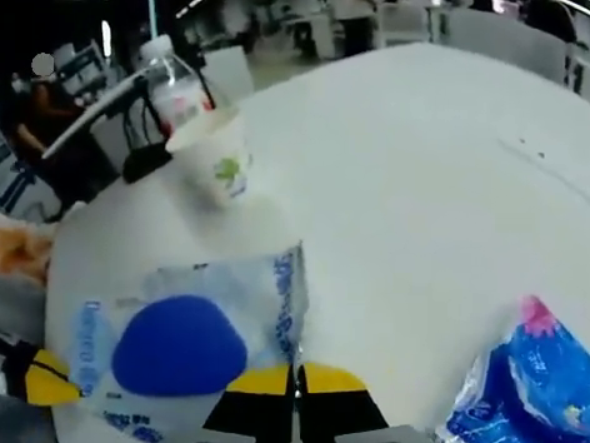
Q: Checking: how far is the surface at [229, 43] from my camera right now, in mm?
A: 3754 mm.
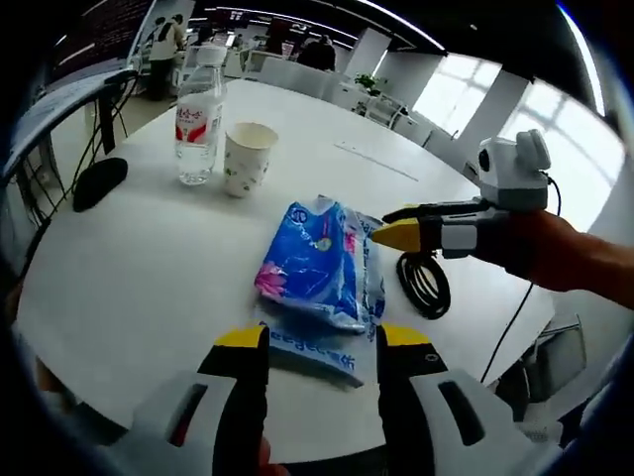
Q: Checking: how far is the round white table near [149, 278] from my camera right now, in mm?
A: 138 mm.
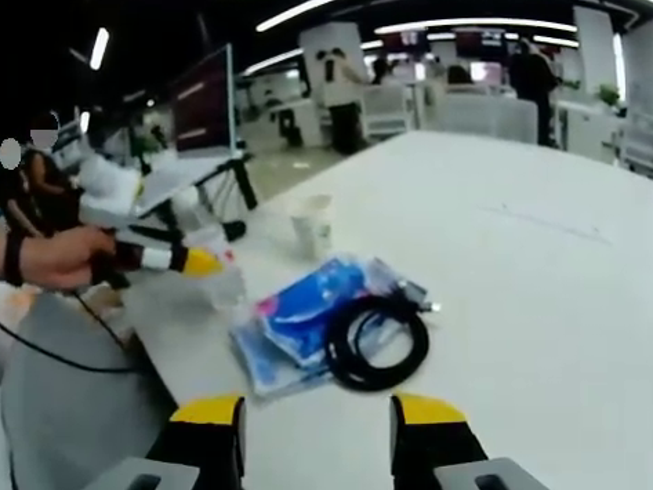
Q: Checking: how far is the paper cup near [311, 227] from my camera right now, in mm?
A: 410 mm.
